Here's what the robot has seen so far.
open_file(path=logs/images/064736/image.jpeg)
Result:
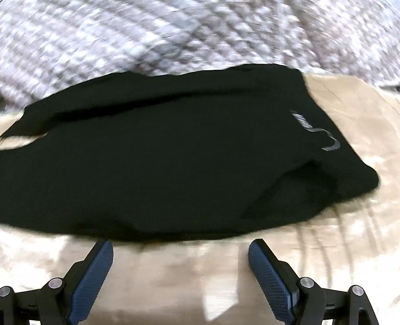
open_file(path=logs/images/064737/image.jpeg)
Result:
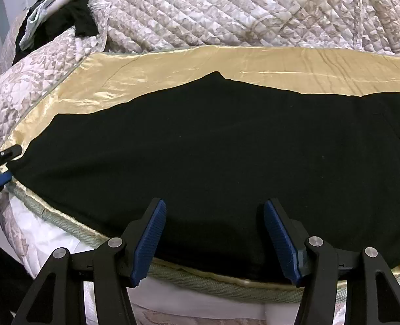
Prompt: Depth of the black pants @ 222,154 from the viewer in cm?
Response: 15.2 centimeters

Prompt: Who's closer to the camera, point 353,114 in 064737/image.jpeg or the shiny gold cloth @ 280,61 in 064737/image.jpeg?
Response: point 353,114 in 064737/image.jpeg

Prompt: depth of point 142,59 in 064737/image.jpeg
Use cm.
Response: 46.5 centimeters

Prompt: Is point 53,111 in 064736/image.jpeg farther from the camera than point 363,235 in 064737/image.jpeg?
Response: yes

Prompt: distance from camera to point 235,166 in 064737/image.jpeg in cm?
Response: 14.2 centimeters

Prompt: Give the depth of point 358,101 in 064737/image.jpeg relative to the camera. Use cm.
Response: 16.3 centimeters

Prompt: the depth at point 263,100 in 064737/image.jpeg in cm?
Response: 19.9 centimeters

